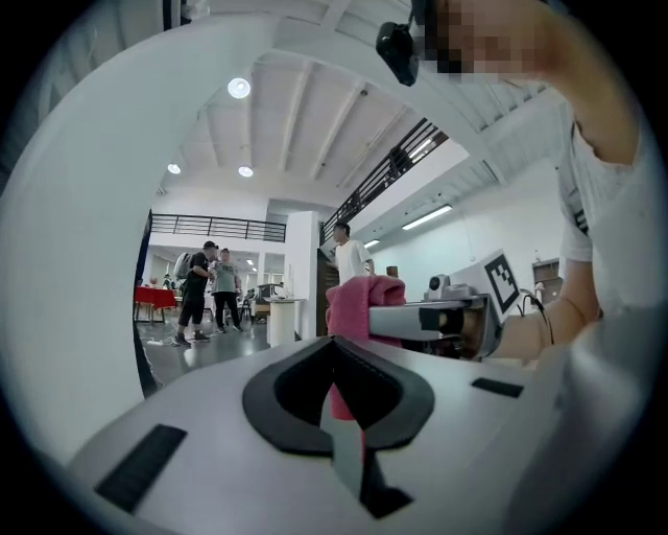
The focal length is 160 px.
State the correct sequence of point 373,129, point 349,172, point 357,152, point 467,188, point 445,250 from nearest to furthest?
point 467,188 < point 445,250 < point 373,129 < point 357,152 < point 349,172

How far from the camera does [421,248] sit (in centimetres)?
352.0

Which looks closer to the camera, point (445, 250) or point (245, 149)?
point (445, 250)

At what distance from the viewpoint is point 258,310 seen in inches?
84.48

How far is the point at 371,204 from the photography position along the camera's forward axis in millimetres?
3327

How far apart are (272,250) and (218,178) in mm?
4073

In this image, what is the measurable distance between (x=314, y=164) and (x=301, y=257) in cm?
550.9

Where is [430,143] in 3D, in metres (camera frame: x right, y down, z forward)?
(1.788, -2.199, 2.161)

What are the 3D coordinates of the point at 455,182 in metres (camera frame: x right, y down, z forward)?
(2.113, -1.409, 2.103)

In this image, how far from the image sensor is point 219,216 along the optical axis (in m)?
5.291

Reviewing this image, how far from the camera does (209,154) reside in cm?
444.6

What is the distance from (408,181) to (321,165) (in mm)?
4836

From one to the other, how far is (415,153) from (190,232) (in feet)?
24.792

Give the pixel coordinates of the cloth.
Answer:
[360,303]

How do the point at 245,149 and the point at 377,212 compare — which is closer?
the point at 377,212

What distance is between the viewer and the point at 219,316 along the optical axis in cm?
279.1

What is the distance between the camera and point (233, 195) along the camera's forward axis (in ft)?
18.338

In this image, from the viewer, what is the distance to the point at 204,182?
5.109m
